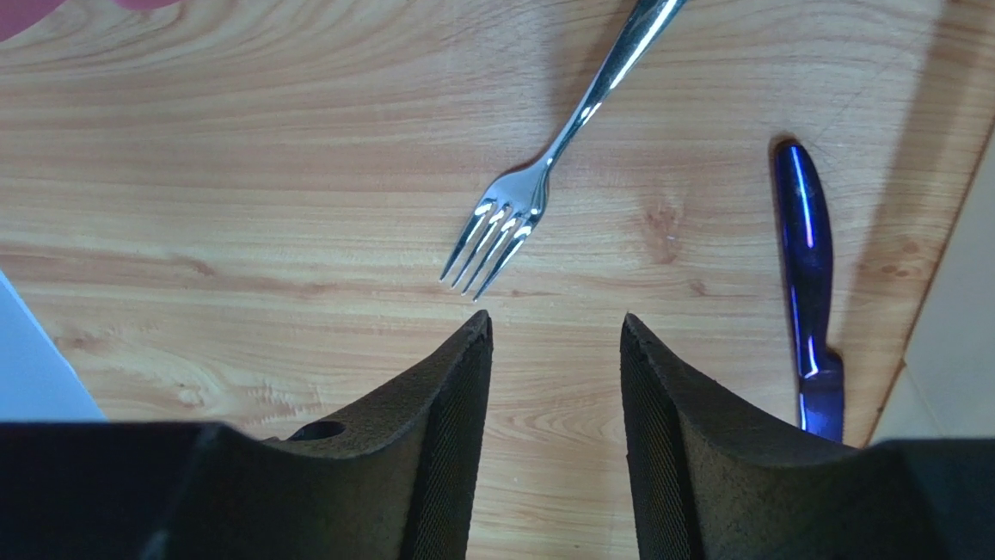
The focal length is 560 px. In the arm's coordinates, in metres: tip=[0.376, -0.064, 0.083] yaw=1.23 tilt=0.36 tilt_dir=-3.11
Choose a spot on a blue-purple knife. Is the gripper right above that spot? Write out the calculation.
Blue-purple knife: at (804, 263)
Going straight down, the gripper lands at: (584, 203)
Error right in the picture ≈ 0.084 m
Error up in the picture ≈ -0.017 m
Picture right, in the arm's axes = (cos(yaw), sin(yaw)) = (cos(1.23), sin(1.23)) = (0.334, 0.942)
Picture up, in the arm's axes = (-sin(yaw), cos(yaw)) = (-0.942, 0.334)
Move = error right * picture right + error up * picture up = 0.084 * (0.334, 0.942) + (-0.017) * (-0.942, 0.334) = (0.044, 0.073) m
New position = tip + move = (0.376, -0.064) + (0.044, 0.073) = (0.420, 0.009) m
Distance to move = sqrt(0.044^2 + 0.073^2) = 0.085 m
Lined up (within 0.02 m)? 0.085 >= 0.02, so no
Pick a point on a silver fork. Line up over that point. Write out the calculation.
Silver fork: at (568, 135)
Going straight down, the gripper lands at: (584, 203)
Error right in the picture ≈ -0.006 m
Error up in the picture ≈ 0.028 m
Picture right, in the arm's axes = (cos(yaw), sin(yaw)) = (cos(1.23), sin(1.23)) = (0.334, 0.942)
Picture up, in the arm's axes = (-sin(yaw), cos(yaw)) = (-0.942, 0.334)
Move = error right * picture right + error up * picture up = -0.006 * (0.334, 0.942) + 0.028 * (-0.942, 0.334) = (-0.028, 0.004) m
New position = tip + move = (0.376, -0.064) + (-0.028, 0.004) = (0.348, -0.060) m
Distance to move = sqrt((-0.028)^2 + 0.004^2) = 0.028 m
Already lined up (within 0.02 m)? 0.028 >= 0.02, so no
